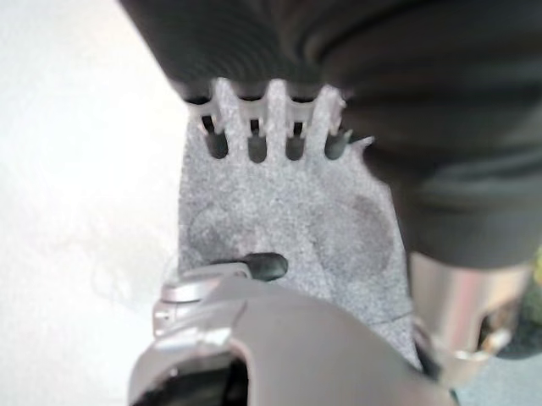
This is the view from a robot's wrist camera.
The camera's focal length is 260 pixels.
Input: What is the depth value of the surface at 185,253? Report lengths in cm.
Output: 65.1 cm.
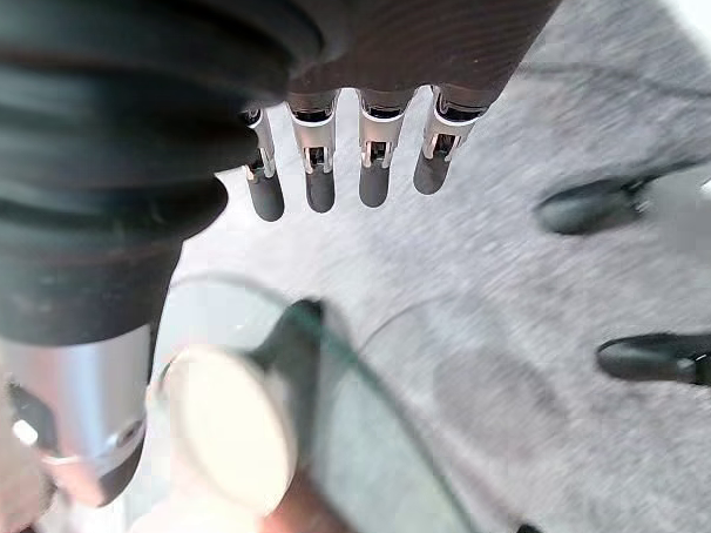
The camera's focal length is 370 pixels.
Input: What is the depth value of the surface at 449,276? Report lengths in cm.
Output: 67.1 cm.
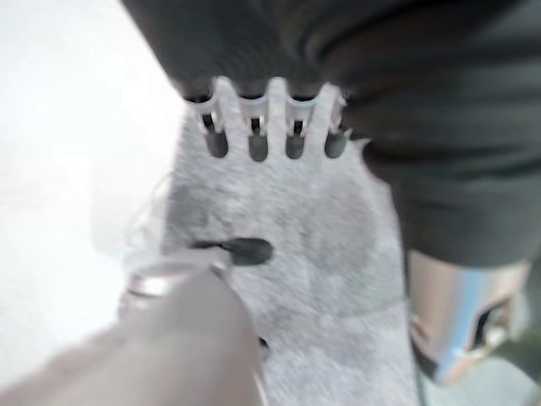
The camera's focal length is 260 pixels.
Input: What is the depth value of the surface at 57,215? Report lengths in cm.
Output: 57.9 cm.
